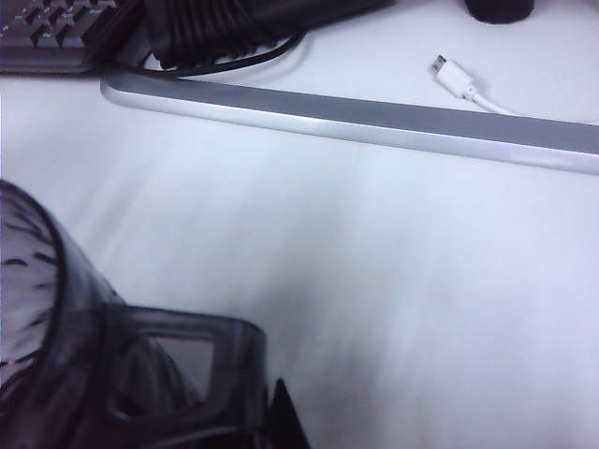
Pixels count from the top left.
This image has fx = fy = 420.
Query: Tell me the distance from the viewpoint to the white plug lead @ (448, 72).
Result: 8.4 inches
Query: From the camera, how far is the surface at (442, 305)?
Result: 6.1 inches
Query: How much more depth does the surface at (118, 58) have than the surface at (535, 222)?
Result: 3.4 inches
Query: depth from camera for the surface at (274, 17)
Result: 9.3 inches
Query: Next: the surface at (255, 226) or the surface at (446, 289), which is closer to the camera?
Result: The surface at (446, 289)
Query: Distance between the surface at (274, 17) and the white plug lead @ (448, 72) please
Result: 3.9 inches
